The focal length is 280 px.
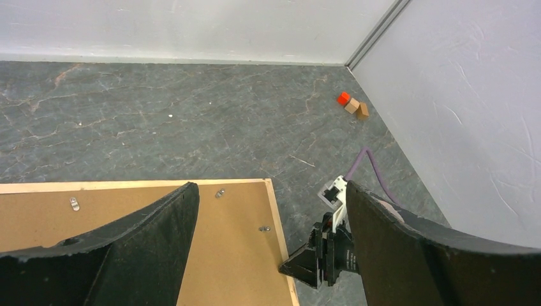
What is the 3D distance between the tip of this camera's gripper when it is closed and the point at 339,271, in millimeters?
336

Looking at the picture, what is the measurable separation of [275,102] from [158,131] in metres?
0.30

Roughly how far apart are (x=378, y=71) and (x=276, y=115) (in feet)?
1.43

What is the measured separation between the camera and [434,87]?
2.527 ft

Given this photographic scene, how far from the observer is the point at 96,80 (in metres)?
0.54

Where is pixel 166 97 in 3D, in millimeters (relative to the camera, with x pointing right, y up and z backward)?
(-233, 121, -589)

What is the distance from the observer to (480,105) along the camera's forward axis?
2.244 ft

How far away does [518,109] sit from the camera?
62.6 cm

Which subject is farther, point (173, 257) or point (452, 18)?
point (452, 18)

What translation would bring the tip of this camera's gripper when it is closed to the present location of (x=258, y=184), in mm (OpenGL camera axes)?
(-32, -44, -417)

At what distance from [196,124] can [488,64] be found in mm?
704

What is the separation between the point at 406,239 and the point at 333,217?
351 mm

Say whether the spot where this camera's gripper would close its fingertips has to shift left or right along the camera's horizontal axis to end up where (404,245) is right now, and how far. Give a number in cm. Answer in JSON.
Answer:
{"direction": "right", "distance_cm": 4.0}

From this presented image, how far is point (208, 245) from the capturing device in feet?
1.55

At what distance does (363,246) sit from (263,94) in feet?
2.07

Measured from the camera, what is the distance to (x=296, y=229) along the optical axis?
555 millimetres

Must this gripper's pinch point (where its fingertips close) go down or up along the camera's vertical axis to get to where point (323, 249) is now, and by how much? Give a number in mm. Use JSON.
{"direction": "down", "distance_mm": 127}

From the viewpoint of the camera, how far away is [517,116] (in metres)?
0.63

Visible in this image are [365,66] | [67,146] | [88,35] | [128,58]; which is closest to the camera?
[67,146]

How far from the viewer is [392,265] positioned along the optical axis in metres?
0.09

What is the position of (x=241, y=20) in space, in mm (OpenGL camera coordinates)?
(-80, 319, -658)

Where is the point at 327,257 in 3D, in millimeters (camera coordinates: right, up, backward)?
(79, -156, -414)

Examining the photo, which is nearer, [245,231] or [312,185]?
[245,231]

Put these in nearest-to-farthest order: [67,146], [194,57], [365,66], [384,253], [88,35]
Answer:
[384,253] → [67,146] → [88,35] → [194,57] → [365,66]

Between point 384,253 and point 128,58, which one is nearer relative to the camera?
point 384,253

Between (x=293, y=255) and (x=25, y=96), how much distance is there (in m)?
0.54

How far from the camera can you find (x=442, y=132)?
0.77m
